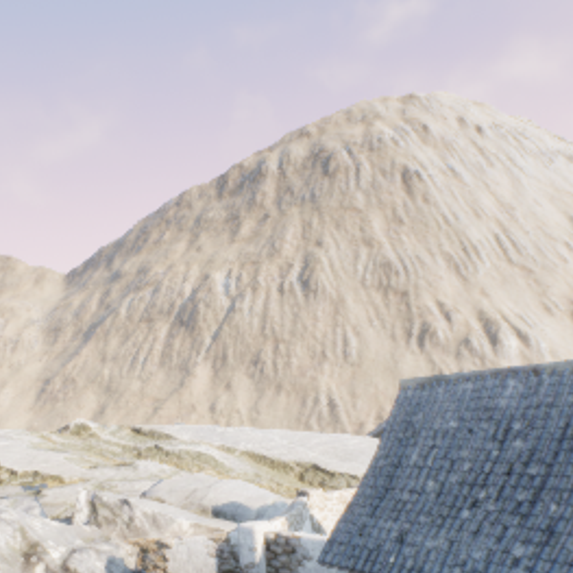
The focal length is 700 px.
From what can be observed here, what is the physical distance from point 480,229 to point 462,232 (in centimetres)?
202

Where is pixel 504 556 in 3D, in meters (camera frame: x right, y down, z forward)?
(2.98, 3.77, 9.54)

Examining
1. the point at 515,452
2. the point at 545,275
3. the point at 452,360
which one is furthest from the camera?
the point at 545,275

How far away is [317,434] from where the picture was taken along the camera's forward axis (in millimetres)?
31472

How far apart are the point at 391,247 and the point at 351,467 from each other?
53509 mm

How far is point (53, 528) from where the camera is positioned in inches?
629

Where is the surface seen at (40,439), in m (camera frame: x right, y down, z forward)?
(-9.92, 6.15, 26.43)

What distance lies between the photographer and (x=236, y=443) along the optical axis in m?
28.7

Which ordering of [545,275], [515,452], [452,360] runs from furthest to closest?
[545,275], [452,360], [515,452]

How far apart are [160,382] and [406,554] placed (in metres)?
62.0

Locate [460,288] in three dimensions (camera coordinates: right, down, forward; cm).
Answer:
(1665, 113, 7324)

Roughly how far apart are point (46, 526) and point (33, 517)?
0.39m

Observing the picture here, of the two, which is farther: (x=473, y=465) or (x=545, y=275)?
(x=545, y=275)

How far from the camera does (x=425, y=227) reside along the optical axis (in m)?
82.6

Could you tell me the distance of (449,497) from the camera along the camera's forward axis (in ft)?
36.0

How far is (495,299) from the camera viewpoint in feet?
234

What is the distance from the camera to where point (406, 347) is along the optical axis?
66.5 m

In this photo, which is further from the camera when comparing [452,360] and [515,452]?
[452,360]

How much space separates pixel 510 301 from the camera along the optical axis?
233 ft

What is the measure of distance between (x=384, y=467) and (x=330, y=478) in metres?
16.0

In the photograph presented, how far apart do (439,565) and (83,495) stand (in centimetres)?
1139

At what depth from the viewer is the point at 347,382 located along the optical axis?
63.6 meters
